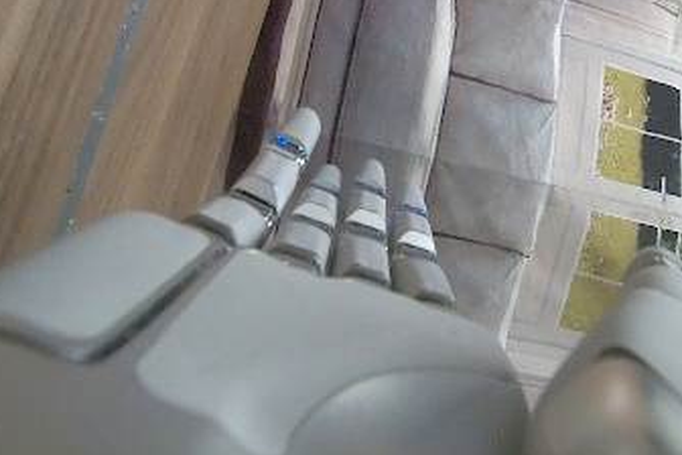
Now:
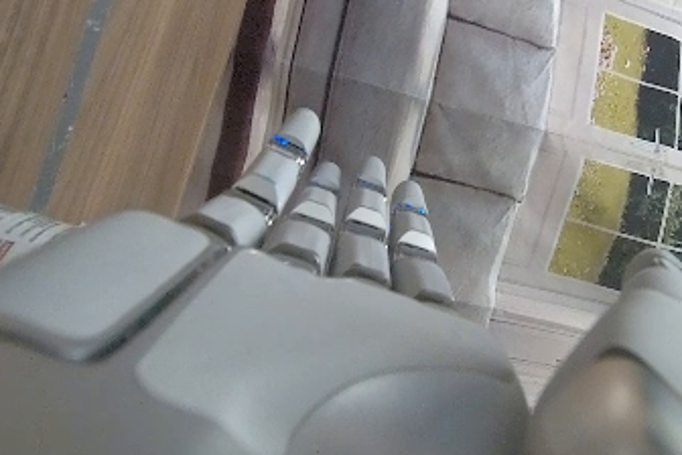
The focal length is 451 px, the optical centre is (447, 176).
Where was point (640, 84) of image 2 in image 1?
[643, 133]
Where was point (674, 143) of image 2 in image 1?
[680, 192]
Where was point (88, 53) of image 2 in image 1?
[91, 144]
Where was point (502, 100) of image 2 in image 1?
[506, 155]
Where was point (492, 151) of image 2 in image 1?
[497, 206]
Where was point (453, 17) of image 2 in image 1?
[455, 74]
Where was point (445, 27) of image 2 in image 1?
[448, 84]
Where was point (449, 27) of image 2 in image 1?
[452, 84]
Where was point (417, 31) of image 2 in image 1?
[419, 88]
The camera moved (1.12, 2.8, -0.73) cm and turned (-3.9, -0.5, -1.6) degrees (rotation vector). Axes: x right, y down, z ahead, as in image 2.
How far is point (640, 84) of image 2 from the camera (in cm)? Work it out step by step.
Match in image 1: (643, 133)
Lens distortion: small, but non-square pixels can throw off triangulation
Depth ~ 60.4 cm
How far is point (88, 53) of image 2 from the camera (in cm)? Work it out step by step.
Match in image 1: (91, 144)
Lens distortion: small, but non-square pixels can throw off triangulation
Depth ~ 27.9 cm
